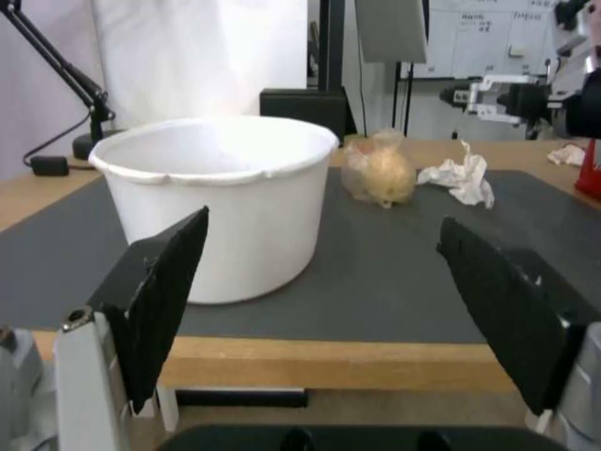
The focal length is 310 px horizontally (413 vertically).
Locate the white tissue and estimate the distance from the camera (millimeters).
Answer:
[461, 178], 445 millimeters

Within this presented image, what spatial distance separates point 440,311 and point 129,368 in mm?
237

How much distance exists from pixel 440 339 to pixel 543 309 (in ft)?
0.535

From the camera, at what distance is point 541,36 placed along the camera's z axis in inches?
107.23

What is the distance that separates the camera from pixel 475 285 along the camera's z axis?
10.6cm

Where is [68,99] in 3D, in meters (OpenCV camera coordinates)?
(-0.621, -0.256, 0.799)

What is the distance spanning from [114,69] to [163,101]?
0.467 ft

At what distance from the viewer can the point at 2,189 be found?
1.569 feet

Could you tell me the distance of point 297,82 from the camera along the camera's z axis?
2.680 ft

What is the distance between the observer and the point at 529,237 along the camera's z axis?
346 millimetres

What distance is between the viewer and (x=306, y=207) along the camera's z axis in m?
0.254

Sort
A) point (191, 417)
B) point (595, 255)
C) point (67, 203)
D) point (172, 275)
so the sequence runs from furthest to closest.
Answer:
point (191, 417), point (67, 203), point (595, 255), point (172, 275)

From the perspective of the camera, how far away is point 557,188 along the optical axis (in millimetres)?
470

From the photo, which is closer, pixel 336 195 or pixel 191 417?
pixel 336 195

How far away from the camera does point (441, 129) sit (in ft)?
10.225

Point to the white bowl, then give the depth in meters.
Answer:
[220,194], 0.206 meters

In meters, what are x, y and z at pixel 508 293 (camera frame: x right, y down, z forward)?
(0.062, 0.015, 0.090)

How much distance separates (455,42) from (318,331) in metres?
3.113

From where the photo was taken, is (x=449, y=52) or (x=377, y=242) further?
(x=449, y=52)
